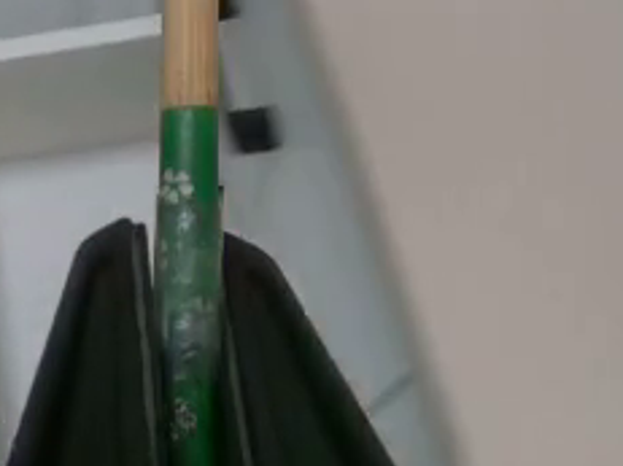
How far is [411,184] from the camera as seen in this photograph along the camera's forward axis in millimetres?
304

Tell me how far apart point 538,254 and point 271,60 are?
0.137 meters

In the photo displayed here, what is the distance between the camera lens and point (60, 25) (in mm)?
1206

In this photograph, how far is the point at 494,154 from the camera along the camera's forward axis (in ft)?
1.043

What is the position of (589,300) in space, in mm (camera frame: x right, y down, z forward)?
(84, 22, 303)

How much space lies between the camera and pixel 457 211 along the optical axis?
0.304m

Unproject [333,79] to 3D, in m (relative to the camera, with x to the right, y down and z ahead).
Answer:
(0.005, -0.053, 0.316)

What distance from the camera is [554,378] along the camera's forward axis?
0.287 metres

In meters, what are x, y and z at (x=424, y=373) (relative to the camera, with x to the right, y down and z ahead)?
(0.032, 0.043, 0.279)

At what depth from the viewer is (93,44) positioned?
0.644 metres

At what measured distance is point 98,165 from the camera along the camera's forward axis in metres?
0.733

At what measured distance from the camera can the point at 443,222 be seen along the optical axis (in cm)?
30.1

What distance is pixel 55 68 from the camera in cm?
63.9

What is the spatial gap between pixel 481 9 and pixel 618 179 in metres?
0.078
